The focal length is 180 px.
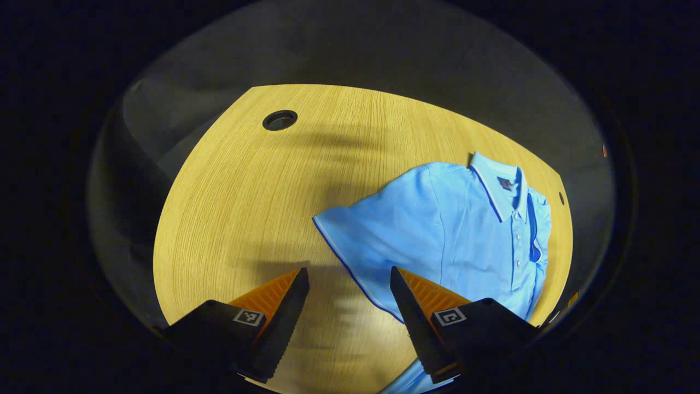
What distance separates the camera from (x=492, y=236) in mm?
170

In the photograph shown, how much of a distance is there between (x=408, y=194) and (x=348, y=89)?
0.838 ft

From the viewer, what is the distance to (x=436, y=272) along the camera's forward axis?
0.155 m

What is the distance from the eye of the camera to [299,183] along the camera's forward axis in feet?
0.611

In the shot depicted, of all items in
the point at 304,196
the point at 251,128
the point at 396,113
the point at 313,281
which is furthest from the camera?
the point at 396,113

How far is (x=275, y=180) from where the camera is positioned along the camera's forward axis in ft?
0.607

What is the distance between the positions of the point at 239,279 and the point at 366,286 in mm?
129

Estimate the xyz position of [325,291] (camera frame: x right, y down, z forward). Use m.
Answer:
(-0.022, 0.097, 0.144)

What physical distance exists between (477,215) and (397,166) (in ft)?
0.422

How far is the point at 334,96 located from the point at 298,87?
0.085 metres

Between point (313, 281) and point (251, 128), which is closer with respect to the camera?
point (313, 281)

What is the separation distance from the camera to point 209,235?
151 millimetres

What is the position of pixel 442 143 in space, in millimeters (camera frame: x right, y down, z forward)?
(147, -104, 235)

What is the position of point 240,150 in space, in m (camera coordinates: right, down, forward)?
(-0.149, -0.078, 0.198)

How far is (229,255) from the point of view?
0.146 m

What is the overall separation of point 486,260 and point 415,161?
0.176 metres

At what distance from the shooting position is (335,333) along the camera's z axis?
0.409 feet

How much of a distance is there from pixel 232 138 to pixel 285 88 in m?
0.163

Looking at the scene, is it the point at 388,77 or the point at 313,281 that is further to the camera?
the point at 388,77

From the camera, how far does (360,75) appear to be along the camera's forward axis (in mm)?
240

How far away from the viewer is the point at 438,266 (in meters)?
0.158

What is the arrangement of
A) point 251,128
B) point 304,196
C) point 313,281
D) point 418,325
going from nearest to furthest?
point 418,325, point 313,281, point 304,196, point 251,128

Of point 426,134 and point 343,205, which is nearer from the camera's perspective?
point 343,205
